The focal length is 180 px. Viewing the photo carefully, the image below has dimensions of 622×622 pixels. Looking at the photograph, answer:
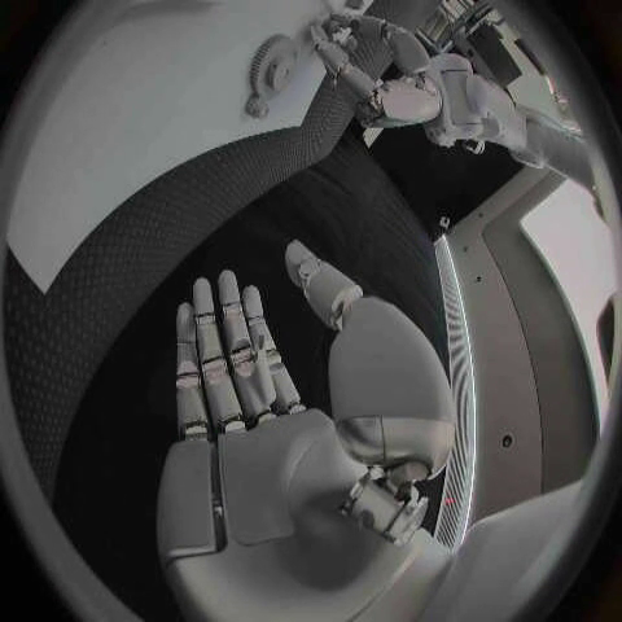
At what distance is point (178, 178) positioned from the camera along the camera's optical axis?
12.5cm

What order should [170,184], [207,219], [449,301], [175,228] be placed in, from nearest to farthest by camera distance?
[170,184]
[175,228]
[207,219]
[449,301]

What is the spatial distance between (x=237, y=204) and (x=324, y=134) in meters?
0.329

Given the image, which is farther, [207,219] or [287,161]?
[287,161]

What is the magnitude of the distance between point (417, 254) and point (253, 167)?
6.606 feet

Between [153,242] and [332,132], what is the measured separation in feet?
1.812

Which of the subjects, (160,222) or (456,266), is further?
(456,266)

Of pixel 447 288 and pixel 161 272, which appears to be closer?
pixel 161 272

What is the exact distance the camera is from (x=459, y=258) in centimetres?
176.9

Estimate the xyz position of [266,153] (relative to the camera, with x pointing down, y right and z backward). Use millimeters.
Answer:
(-211, -67, -242)

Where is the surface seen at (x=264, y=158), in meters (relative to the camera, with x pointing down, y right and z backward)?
(-0.209, -0.071, -0.251)

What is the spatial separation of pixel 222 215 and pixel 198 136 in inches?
5.78

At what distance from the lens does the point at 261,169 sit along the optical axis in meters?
0.264

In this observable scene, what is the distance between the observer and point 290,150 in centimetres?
31.3

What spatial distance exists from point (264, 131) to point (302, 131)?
14.7cm

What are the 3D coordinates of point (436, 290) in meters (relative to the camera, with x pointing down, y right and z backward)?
(-0.188, 1.536, -1.725)

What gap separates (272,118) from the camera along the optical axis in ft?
0.594

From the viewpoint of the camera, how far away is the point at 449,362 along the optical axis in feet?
4.845

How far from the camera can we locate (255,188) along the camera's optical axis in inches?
11.71

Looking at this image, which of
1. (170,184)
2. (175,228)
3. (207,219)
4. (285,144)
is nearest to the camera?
(170,184)

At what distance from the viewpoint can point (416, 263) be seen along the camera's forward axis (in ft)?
5.244

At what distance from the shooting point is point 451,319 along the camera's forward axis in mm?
1637

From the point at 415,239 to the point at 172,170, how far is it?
229.7cm
